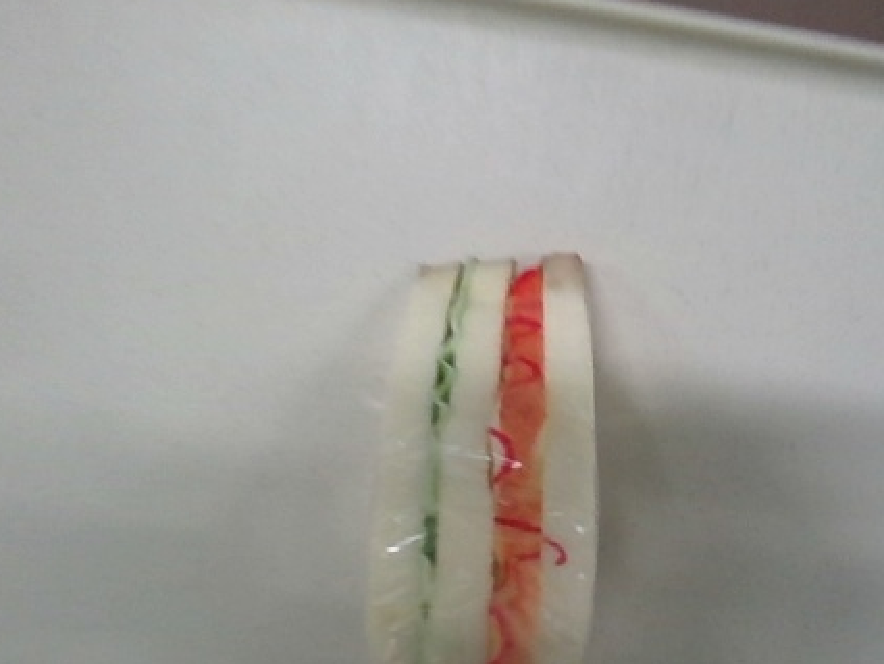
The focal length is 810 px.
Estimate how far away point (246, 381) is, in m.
0.235
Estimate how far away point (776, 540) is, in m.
0.245
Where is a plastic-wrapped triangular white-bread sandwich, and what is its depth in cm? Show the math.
Position in the image: (483, 571)
Edges: (367, 598), (591, 598)
Size in the image = 591 - 367 = 224 px
Actual size ≈ 4.8 cm
Distance = focal length * actual size / size in the image = 810 * 4.8 / 224 = 17.4 cm
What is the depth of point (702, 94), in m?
0.213
